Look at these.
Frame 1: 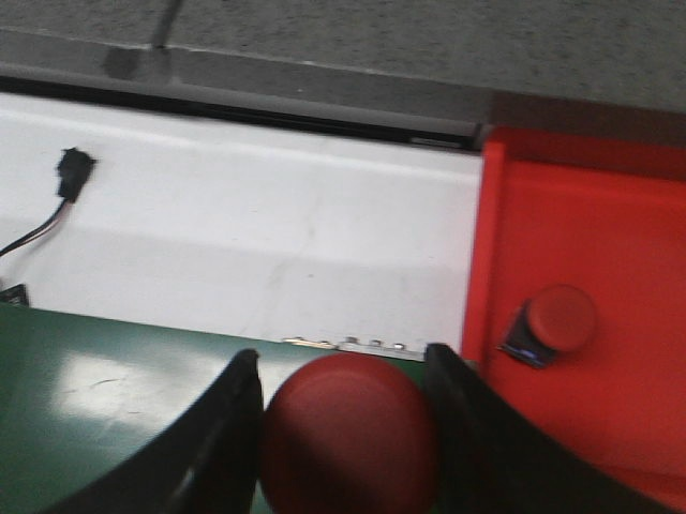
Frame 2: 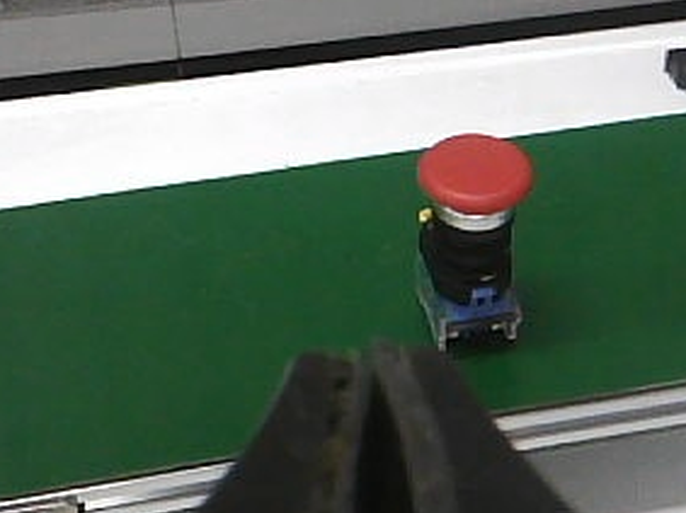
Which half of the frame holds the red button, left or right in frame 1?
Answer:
right
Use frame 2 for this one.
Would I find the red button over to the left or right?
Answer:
right
